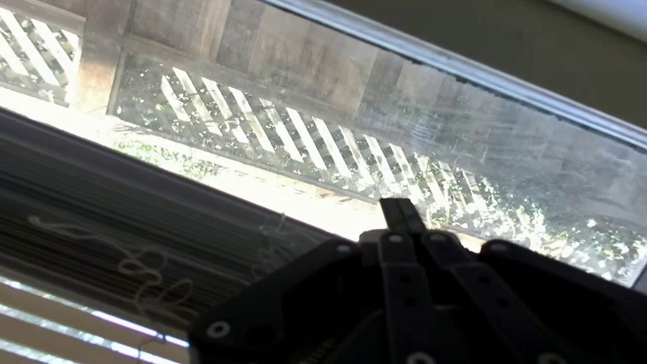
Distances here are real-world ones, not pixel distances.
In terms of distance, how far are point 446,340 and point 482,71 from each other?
0.602 ft

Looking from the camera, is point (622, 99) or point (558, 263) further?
point (622, 99)

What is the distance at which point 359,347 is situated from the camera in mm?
83

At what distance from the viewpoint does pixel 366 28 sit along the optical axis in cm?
20.8

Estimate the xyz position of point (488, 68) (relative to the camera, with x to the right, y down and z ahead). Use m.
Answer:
(0.092, -0.065, 0.211)

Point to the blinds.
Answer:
(76,207)

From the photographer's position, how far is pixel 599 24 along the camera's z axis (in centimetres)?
20.4

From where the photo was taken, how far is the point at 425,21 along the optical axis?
19.8 cm

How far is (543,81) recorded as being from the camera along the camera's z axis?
21.4 cm

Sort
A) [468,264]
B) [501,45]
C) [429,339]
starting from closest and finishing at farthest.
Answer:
[429,339]
[468,264]
[501,45]

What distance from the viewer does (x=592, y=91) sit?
0.218 metres

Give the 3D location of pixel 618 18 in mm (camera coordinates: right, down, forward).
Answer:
(153, -86, 194)

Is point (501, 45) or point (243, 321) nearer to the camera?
point (243, 321)

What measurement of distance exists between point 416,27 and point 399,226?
0.387ft

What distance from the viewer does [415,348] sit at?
7.1 cm

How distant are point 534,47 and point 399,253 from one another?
162 mm

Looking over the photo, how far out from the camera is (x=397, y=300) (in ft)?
0.291
